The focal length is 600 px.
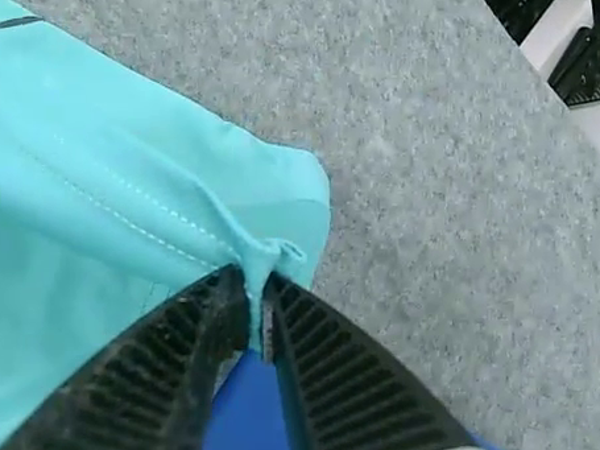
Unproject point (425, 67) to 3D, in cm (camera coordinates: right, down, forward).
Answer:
(6.7, -8.3, 31.6)

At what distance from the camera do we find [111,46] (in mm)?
256

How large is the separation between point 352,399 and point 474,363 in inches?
9.98

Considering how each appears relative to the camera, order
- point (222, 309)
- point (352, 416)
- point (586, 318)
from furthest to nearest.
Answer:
point (586, 318) → point (222, 309) → point (352, 416)

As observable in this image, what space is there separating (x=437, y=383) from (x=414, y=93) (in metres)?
0.153

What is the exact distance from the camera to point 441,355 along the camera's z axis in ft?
1.050

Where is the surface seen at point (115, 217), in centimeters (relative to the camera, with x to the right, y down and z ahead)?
(-5.3, -0.2, 17.1)

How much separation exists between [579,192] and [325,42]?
0.588 ft

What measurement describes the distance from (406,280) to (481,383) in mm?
74

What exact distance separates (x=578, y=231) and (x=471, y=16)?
0.140 meters

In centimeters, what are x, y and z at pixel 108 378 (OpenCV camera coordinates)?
(-3.0, 2.4, 9.6)

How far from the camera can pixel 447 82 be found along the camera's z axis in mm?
322

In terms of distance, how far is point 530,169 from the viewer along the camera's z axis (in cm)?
34.3

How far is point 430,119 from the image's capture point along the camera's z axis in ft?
1.043

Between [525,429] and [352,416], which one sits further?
[525,429]

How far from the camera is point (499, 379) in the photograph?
33.5cm

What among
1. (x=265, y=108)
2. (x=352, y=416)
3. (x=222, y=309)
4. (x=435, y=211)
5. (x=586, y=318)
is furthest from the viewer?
(x=586, y=318)

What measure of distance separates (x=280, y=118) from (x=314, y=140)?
2.1cm

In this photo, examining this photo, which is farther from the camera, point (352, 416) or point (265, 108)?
point (265, 108)

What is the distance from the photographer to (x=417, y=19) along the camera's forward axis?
31.4cm

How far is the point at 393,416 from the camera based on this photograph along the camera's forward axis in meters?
0.091

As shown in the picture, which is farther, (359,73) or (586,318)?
(586,318)

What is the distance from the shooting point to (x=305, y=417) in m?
0.091
